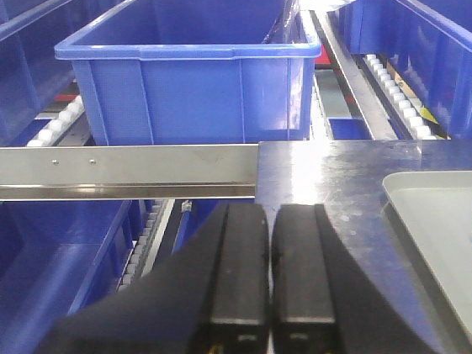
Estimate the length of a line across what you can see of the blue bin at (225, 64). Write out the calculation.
Real size ≈ 32.0 cm
Endpoints: (74, 66), (313, 63)
Size in the image = √((313 - 74)² + (66 - 63)²) = 239 px
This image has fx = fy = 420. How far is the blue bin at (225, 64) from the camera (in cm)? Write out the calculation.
Depth = focal length · real size / size in the image = 420 · 32.0 / 239 = 56.2 cm
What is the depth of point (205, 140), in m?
0.618
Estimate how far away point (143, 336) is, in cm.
5.9
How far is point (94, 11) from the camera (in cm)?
97.3
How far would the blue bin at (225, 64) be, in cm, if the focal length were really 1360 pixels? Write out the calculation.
Depth = focal length · real size / size in the image = 1360 · 32.0 / 239 = 182.1 cm
